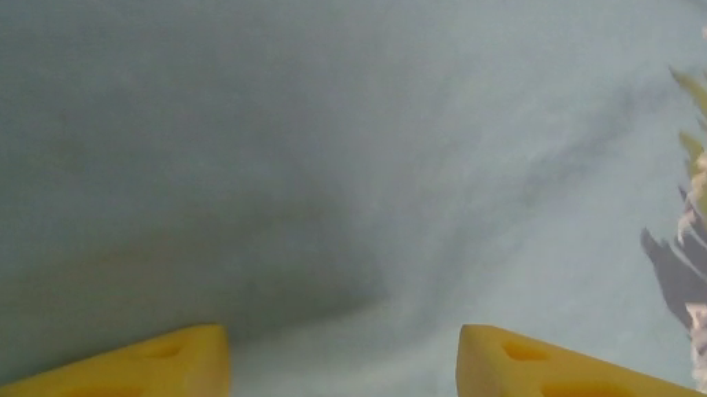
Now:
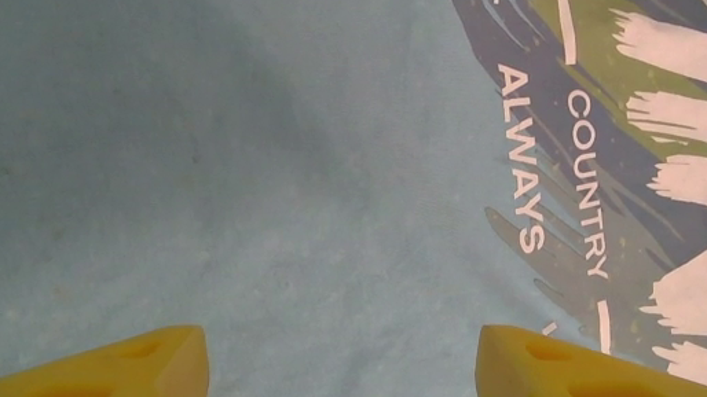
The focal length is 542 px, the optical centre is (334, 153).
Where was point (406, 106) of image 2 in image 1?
[321, 368]
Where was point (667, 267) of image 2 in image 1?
out of view
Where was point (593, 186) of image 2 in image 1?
hidden
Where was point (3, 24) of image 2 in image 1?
out of view
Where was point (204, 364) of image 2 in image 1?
on the gripper
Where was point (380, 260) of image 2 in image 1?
out of view
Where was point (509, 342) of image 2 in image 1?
on the gripper
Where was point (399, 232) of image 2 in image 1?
out of view
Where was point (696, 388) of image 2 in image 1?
on the gripper
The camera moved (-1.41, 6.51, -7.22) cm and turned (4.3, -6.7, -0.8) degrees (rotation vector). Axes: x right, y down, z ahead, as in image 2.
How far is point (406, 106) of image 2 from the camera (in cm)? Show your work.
Match in image 1: (321, 368)
Lens distortion: small
With the camera's turn undone = (321, 368) rotated by (-4.3, 6.7, 0.8) degrees = (382, 418)
Parallax in y = 418 − 106 = 312 px
Pixels from centre = 418 − 153 = 265 px
Depth = (focal length × move down − pixels from centre × move ahead) / parallax = (542 × 6.51 − 265 × (-7.22)) / 312 = (3528.42 − (-1913.3)) / 312 = 5441.72 / 312 = 17.4 cm
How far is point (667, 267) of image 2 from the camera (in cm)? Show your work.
Match in image 1: out of view, so can't triangulate
Depth ≈ 22.1 cm
